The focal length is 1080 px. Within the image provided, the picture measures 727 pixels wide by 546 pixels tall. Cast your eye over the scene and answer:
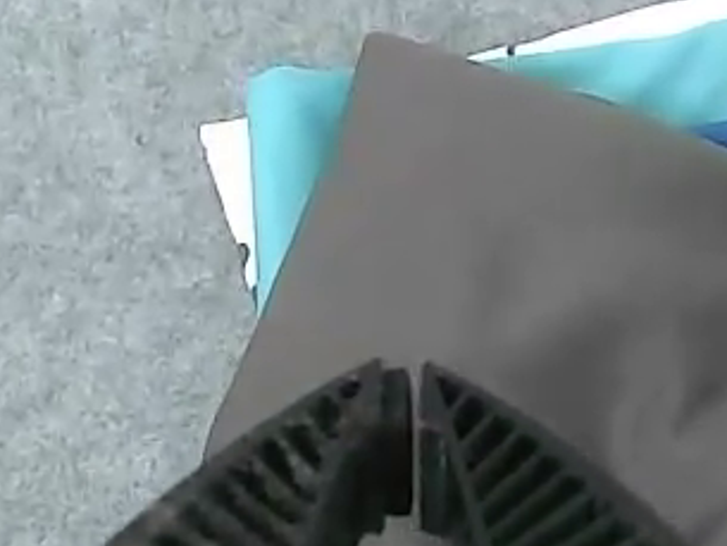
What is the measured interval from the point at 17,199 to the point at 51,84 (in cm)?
3.6

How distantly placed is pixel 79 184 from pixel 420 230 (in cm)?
12.1

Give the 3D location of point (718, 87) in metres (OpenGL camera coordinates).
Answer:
(0.094, 0.049, -0.280)

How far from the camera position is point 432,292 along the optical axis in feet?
0.819

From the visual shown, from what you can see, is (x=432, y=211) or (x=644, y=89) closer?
(x=432, y=211)

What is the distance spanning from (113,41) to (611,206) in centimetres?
16.8

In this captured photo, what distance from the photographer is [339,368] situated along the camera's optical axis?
24.7 centimetres

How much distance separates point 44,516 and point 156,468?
0.032 meters

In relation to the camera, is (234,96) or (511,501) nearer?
(511,501)

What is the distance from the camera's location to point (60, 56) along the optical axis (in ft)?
1.107

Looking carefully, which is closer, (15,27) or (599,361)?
(599,361)

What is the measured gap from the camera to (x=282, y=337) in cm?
25.4

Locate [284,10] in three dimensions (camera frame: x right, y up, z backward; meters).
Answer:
(-0.024, 0.081, -0.337)

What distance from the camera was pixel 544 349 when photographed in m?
0.242

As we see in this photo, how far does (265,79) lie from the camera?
0.984 feet

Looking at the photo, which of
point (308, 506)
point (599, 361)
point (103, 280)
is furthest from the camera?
point (103, 280)

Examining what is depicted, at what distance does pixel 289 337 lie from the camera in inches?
9.97

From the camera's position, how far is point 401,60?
0.921 ft

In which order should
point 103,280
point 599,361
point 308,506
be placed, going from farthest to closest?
point 103,280, point 599,361, point 308,506

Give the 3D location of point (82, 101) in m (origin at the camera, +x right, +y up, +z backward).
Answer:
(-0.083, 0.051, -0.334)

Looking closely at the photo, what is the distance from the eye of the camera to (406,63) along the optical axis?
0.918ft

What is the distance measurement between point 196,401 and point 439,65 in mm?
117
